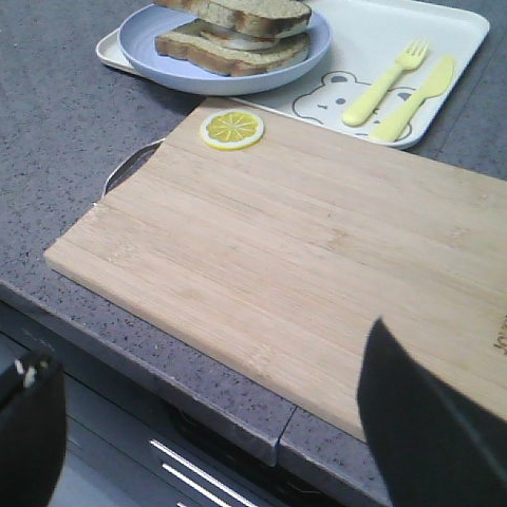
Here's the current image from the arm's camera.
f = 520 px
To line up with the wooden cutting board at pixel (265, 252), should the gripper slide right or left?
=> Right.
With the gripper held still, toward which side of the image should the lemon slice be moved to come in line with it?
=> Left.
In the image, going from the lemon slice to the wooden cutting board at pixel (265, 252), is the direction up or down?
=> Down.
